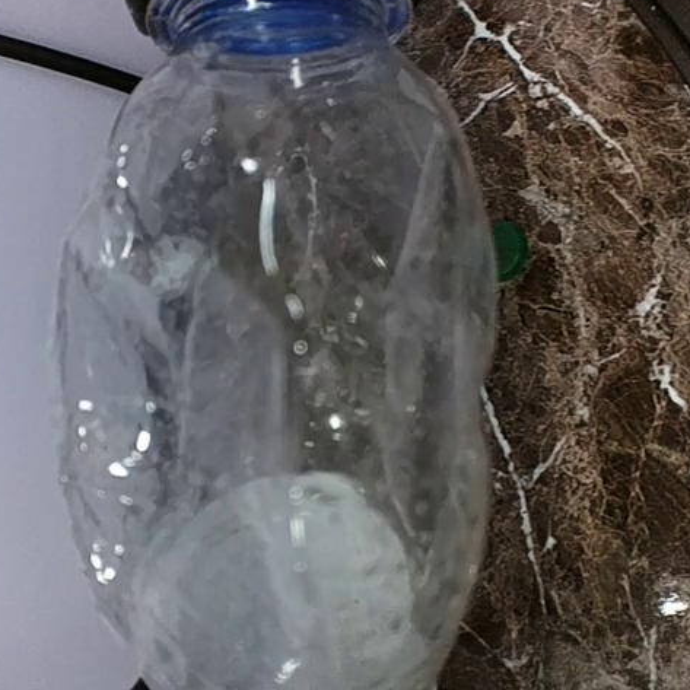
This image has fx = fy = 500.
Give me the fingertip distance to the green cap seen at column 509, row 237.
Options: 606 millimetres | 283 millimetres
Answer:
283 millimetres
